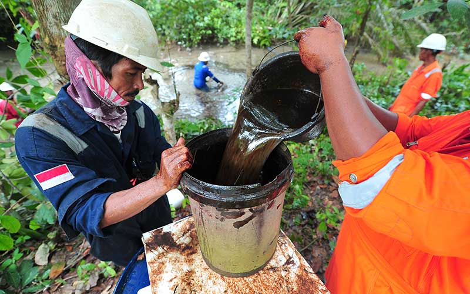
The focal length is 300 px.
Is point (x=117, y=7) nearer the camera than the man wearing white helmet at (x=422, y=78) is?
Yes.
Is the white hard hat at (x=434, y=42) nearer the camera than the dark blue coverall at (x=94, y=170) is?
No.
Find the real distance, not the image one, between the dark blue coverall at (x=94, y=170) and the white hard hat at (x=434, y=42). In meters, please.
2.97m.
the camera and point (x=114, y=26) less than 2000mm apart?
Yes.
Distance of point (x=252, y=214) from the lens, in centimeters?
91cm.
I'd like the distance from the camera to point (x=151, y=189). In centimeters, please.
98cm.
